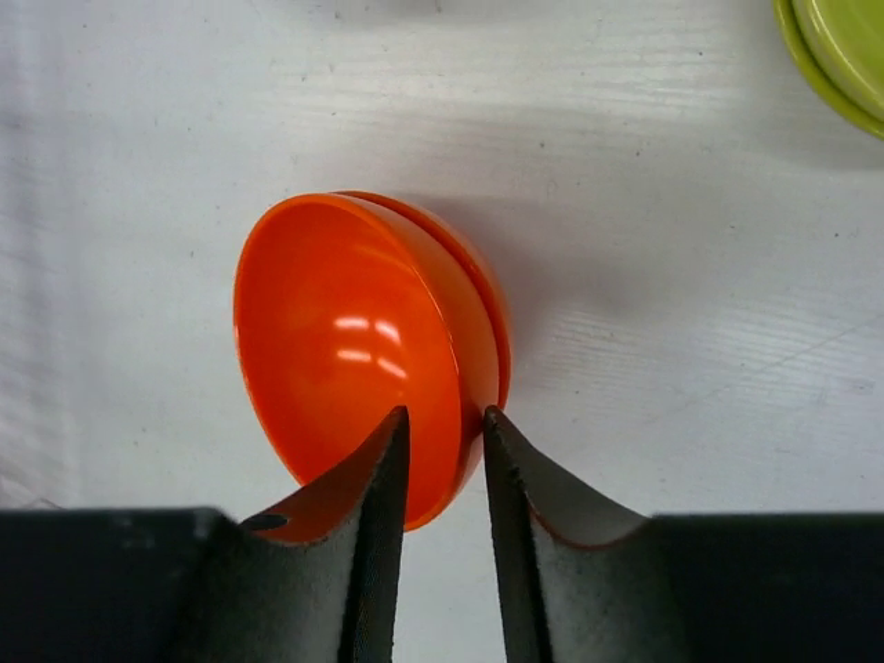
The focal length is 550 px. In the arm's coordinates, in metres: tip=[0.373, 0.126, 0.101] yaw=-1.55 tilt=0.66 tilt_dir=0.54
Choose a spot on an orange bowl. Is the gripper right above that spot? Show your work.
Orange bowl: pixel (369, 311)
Where the gripper would land: (529, 319)
Gap right in the image ~ -0.056 m
Gap up in the image ~ 0.008 m
Image right, in the arm's axes = (cos(yaw), sin(yaw)) = (cos(-1.55), sin(-1.55)) = (0.021, -1.000)
Image up, in the arm's axes = (-sin(yaw), cos(yaw)) = (1.000, 0.021)
Move = gap right * image right + gap up * image up = -0.056 * (0.021, -1.000) + 0.008 * (1.000, 0.021) = (0.007, 0.056) m
Goal = tip + move = (0.373, 0.126) + (0.007, 0.056) = (0.380, 0.182) m
Distance to move = sqrt(0.007**2 + 0.056**2) = 0.056 m
Lined up (within 0.02 m)? 0.056 >= 0.02, so no
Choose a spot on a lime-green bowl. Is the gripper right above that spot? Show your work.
Lime-green bowl: pixel (846, 83)
Where the gripper would land: (529, 319)
Gap right in the image ~ 0.085 m
Gap up in the image ~ 0.080 m
Image right, in the arm's axes = (cos(yaw), sin(yaw)) = (cos(-1.55), sin(-1.55)) = (0.021, -1.000)
Image up, in the arm's axes = (-sin(yaw), cos(yaw)) = (1.000, 0.021)
Move = gap right * image right + gap up * image up = 0.085 * (0.021, -1.000) + 0.080 * (1.000, 0.021) = (0.082, -0.083) m
Goal = tip + move = (0.373, 0.126) + (0.082, -0.083) = (0.455, 0.043) m
Distance to move = sqrt(0.082**2 + (-0.083)**2) = 0.117 m
Lined up (within 0.02 m)? 0.117 >= 0.02, so no
